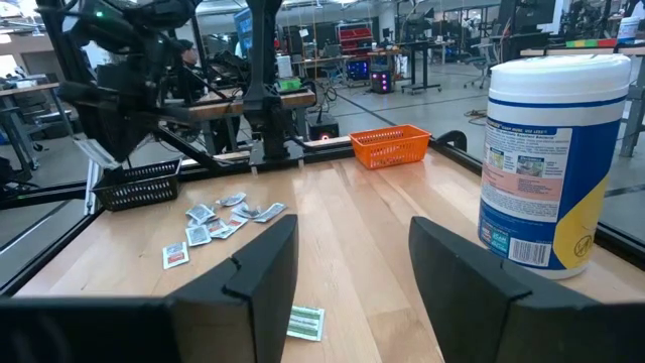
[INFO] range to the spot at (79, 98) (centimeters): 46.1
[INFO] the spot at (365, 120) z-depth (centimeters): 328.4
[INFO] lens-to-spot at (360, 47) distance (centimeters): 443.1
